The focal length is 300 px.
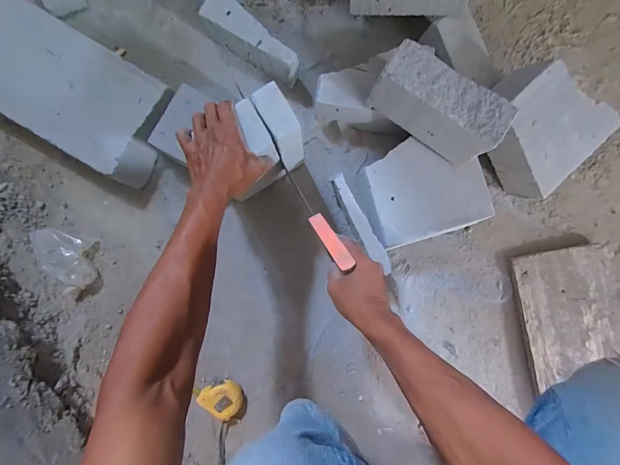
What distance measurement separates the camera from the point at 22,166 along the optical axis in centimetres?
60.9

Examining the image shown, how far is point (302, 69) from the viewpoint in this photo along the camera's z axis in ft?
2.035

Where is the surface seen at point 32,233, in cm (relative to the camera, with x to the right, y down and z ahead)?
(-54.7, 0.3, 59.4)

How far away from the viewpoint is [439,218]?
21.33 inches

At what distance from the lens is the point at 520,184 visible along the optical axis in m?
0.555

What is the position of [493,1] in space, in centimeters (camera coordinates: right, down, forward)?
(37.7, -47.5, 62.1)

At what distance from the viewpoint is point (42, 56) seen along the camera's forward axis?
546 mm

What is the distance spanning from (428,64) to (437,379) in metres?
0.428

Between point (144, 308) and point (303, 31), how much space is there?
602mm

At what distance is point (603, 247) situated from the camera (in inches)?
23.07

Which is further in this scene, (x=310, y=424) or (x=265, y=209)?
(x=265, y=209)

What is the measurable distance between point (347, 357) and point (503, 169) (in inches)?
18.36

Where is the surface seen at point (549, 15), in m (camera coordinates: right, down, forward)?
(0.491, -0.446, 0.618)

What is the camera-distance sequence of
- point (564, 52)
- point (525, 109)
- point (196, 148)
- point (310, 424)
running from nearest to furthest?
point (310, 424) → point (196, 148) → point (525, 109) → point (564, 52)

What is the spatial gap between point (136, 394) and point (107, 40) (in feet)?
2.300

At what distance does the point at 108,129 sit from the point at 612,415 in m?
0.824

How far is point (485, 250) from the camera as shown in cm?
60.7

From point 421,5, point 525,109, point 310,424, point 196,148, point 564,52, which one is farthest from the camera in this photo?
point 564,52

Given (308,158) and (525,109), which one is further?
(308,158)

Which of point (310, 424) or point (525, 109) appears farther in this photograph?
point (525, 109)

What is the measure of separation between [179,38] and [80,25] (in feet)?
0.634

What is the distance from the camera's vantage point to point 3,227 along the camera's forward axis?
0.584m

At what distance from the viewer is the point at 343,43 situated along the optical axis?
0.614m
